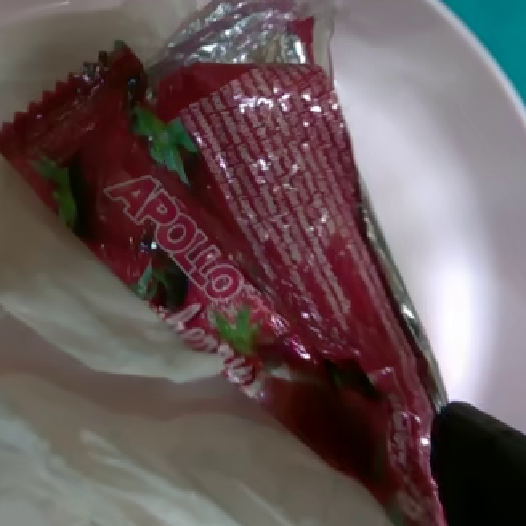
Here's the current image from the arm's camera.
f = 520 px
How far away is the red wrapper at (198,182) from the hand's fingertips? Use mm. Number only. 44
